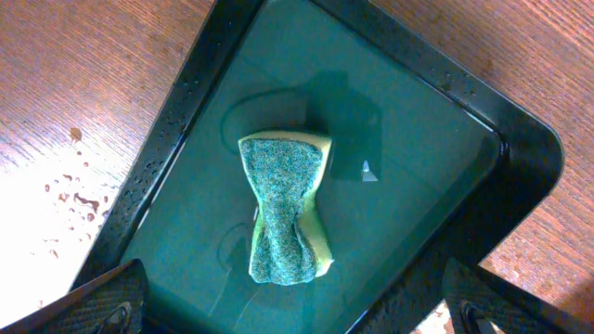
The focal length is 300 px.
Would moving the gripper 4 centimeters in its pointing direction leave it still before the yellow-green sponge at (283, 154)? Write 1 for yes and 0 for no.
1
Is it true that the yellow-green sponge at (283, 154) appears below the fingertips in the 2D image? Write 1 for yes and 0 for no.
0
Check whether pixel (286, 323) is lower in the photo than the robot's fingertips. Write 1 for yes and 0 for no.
1
